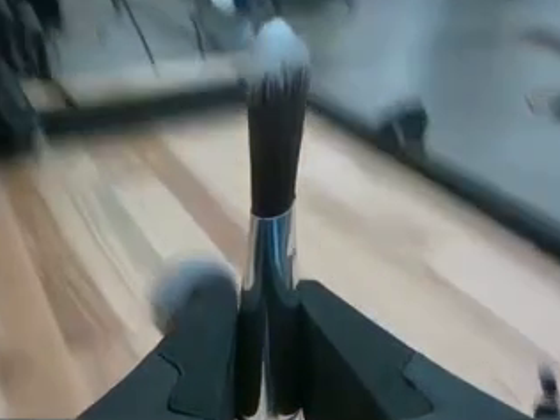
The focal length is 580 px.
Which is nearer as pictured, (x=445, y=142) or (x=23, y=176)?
(x=23, y=176)

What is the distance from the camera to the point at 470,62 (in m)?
3.779

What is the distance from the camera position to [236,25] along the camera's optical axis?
3.349 meters

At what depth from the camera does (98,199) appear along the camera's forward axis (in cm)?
48.6

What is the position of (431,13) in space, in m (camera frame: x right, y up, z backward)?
(1.218, 1.605, -4.840)

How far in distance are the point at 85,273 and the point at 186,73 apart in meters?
0.409

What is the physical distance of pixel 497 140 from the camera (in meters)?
2.810

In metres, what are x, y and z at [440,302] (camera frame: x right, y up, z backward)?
(0.108, -0.063, -0.412)

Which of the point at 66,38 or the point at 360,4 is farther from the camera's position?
the point at 360,4

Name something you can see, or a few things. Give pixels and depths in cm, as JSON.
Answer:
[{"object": "silver ferrule", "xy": [264, 263], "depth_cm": 9.2}, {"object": "brush", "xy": [272, 146], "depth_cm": 8.5}]

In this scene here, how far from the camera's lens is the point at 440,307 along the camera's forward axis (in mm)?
409

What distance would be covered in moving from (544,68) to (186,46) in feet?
7.334

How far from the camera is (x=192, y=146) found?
591 millimetres

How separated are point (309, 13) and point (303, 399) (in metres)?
4.772

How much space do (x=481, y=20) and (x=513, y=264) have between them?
472.0 cm

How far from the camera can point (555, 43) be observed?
4235mm

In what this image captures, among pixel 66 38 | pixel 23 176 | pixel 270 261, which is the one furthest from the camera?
pixel 66 38

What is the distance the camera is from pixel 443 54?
3933 millimetres
